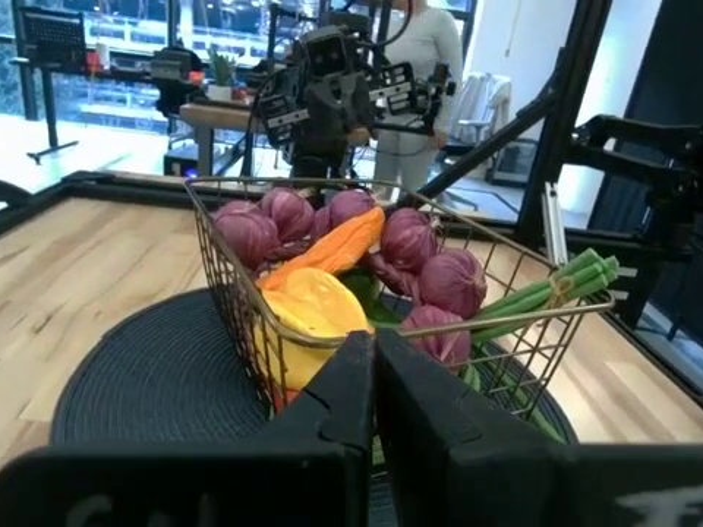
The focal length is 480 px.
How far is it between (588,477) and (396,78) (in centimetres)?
58.4

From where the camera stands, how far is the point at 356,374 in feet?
0.27

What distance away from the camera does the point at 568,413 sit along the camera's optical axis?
15.43 inches

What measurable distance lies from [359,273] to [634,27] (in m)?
3.45

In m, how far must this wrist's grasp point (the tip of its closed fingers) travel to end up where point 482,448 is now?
0.05

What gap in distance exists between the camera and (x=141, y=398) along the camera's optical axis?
0.33 m

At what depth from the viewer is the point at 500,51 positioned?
158.28 inches

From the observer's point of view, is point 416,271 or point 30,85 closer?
point 416,271

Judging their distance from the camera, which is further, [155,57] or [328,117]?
[155,57]

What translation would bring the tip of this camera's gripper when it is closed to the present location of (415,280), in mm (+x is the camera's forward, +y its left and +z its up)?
(252, -43, 7)

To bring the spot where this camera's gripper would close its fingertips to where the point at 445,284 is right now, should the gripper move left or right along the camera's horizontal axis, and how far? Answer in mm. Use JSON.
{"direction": "right", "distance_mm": 59}

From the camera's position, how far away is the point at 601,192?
327.9 cm

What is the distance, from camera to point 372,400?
3.04 inches

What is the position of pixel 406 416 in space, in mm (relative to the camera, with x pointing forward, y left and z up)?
(77, -9, -25)

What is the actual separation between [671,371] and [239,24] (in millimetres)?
3607

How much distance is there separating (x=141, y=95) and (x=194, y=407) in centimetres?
416.4

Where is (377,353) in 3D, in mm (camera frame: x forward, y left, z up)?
(93, -5, -18)

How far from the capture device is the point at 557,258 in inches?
27.65

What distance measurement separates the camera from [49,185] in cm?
69.2

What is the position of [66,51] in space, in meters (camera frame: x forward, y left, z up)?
(3.431, 2.140, 1.589)

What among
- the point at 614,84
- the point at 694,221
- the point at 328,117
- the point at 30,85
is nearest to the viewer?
the point at 328,117

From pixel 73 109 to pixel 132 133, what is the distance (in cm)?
49.6

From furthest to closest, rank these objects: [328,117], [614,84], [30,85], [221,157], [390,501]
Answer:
[30,85]
[614,84]
[221,157]
[328,117]
[390,501]

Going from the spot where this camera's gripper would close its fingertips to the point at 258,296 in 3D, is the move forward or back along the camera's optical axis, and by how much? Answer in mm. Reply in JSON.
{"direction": "forward", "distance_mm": 128}

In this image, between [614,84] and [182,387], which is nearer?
[182,387]

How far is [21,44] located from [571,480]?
4487 mm

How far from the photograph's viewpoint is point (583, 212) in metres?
3.52
